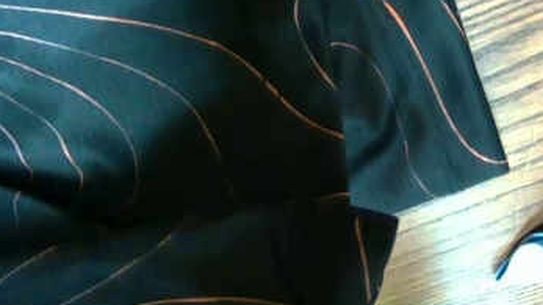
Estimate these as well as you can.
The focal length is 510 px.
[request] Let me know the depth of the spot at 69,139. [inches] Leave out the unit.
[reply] 6.6
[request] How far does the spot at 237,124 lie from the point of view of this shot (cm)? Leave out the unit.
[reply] 15.8
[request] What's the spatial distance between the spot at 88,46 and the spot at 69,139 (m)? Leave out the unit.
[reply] 0.035
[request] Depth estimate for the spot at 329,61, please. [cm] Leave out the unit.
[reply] 14.1
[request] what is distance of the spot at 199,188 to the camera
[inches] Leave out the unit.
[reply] 6.9
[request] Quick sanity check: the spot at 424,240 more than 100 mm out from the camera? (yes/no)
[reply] Yes.
